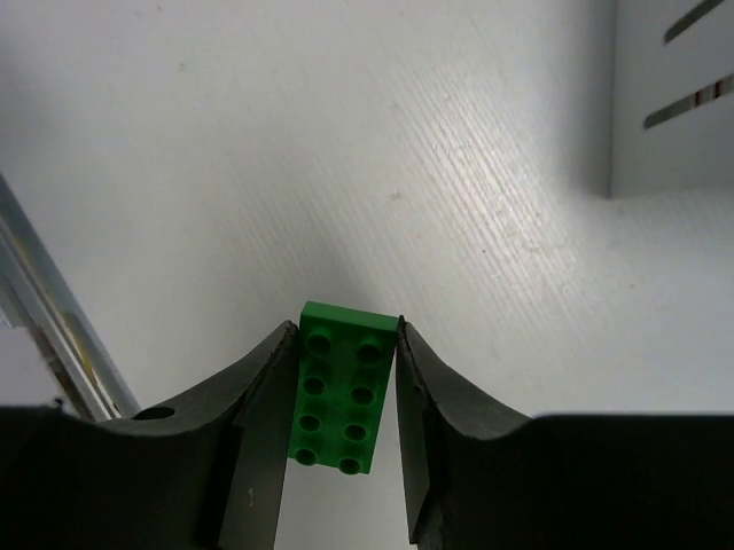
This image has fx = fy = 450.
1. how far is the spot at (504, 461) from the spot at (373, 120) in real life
Approx. 23.1 cm
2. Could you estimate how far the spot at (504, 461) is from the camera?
Approx. 4.4 cm
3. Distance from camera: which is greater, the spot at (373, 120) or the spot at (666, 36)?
The spot at (373, 120)
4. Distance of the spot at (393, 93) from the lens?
Approx. 24.5 cm
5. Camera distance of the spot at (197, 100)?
Approx. 25.7 cm
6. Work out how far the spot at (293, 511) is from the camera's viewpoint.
Approx. 28.0 cm
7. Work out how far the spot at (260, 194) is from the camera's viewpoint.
Approx. 25.9 cm
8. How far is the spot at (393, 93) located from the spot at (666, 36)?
Approx. 12.6 cm
